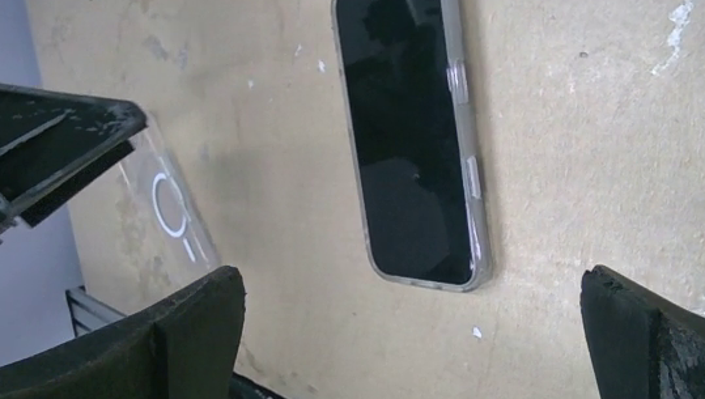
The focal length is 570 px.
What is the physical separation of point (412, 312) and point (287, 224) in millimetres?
111

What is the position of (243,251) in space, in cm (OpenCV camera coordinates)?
(-7.7, 3.8, 42.1)

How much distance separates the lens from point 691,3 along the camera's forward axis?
0.581 ft

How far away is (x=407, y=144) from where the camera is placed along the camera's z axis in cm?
26.9

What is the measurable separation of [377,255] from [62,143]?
162mm

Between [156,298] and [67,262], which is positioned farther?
[67,262]

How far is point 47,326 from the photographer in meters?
0.739

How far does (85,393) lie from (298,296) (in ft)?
0.988

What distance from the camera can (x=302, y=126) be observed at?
13.41 inches

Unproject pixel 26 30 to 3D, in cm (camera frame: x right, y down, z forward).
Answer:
(-36.4, -18.9, 68.8)

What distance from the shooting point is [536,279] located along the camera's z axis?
0.241 meters

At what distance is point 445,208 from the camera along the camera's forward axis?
10.19 inches

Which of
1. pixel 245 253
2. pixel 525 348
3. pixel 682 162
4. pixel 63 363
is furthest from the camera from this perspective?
pixel 245 253

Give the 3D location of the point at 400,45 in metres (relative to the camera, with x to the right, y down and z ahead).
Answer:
(0.022, -0.070, 0.259)

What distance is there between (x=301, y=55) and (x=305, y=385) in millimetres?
221

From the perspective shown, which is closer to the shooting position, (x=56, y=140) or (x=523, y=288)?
(x=523, y=288)

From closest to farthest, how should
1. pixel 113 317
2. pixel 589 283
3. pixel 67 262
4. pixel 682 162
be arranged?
1. pixel 589 283
2. pixel 682 162
3. pixel 113 317
4. pixel 67 262

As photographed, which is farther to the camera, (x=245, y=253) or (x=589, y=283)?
(x=245, y=253)

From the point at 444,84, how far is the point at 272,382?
0.923ft

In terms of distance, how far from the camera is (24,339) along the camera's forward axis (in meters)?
0.722

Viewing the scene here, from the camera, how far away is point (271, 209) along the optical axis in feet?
1.259

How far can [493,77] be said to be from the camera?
23.9 cm

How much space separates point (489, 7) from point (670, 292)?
0.135 metres
